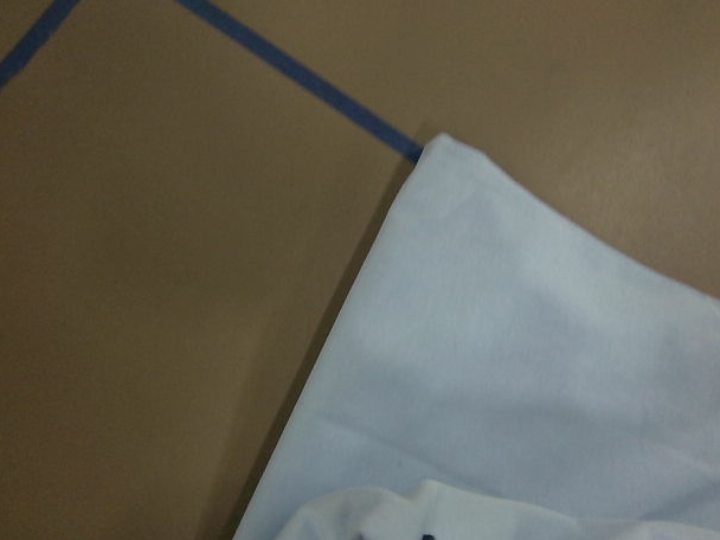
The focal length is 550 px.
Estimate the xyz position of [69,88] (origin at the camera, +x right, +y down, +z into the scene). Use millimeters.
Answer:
(-139, -87, 264)

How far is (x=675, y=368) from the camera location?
11.34 inches

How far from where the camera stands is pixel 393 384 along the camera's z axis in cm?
26.2

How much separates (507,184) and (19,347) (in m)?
0.245

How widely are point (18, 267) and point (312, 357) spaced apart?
0.140 metres

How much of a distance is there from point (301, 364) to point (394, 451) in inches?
2.40

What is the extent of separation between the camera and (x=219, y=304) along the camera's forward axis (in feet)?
0.856

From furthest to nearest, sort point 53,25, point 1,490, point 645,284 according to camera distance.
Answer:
point 645,284
point 53,25
point 1,490

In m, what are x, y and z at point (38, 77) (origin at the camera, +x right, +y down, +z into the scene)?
(-0.153, -0.092, 0.262)

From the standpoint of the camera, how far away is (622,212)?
0.299 m

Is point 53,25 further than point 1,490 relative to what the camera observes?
Yes

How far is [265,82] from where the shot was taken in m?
0.279

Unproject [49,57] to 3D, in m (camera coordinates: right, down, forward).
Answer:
(-0.149, -0.102, 0.264)

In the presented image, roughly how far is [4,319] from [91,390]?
5.0cm

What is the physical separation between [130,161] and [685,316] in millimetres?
295

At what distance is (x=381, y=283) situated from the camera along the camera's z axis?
271 mm

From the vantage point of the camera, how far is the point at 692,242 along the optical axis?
30.4cm

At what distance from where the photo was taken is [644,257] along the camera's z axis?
29.8cm

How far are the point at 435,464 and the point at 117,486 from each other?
0.474 feet

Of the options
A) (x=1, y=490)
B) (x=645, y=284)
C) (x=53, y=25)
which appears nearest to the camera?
(x=1, y=490)

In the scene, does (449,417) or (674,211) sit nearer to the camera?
(449,417)

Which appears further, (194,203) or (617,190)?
(617,190)

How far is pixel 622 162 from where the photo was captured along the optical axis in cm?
30.3
